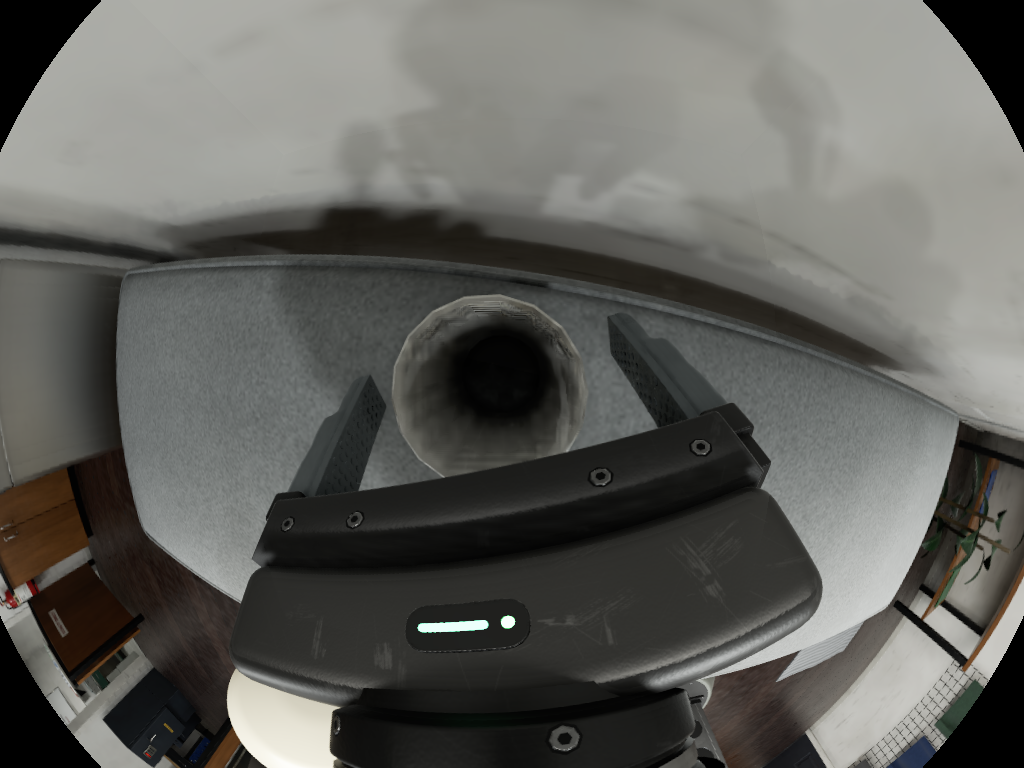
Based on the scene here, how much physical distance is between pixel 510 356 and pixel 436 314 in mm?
92

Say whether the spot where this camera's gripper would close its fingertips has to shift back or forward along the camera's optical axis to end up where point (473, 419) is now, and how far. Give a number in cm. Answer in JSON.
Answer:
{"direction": "forward", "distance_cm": 3.5}

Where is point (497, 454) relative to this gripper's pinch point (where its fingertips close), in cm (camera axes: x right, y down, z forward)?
(0.4, 4.2, 0.0)

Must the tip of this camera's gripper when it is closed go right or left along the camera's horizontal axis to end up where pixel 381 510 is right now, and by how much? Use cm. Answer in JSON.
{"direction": "left", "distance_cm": 1.7}

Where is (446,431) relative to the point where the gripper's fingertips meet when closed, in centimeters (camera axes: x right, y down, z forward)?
(-2.0, 3.2, 0.3)

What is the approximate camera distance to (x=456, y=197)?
24.2 cm

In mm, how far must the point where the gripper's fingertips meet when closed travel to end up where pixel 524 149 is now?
123

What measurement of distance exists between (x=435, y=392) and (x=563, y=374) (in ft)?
0.205

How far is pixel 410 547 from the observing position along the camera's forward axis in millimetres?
54

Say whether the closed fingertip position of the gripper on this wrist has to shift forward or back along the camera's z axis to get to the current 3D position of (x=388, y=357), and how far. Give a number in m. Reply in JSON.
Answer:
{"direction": "forward", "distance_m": 0.055}

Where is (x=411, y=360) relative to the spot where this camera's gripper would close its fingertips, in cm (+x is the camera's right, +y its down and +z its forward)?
(-3.0, 0.0, -2.2)

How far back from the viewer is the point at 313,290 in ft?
0.696

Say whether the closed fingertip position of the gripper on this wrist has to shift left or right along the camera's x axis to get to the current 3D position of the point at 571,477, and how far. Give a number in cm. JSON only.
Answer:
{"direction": "right", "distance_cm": 2.1}

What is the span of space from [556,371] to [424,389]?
0.062 meters

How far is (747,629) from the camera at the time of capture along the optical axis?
2.9 cm

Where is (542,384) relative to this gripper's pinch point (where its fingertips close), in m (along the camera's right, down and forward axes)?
(0.028, 0.010, 0.045)

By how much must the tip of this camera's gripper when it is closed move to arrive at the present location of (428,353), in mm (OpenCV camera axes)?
(-26, -4, -8)

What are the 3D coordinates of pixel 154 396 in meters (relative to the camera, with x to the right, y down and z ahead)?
(-0.401, 0.014, 0.227)

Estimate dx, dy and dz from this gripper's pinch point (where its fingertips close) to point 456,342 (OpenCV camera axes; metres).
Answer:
(-0.018, -0.012, 0.018)

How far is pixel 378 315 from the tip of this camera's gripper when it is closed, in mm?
101
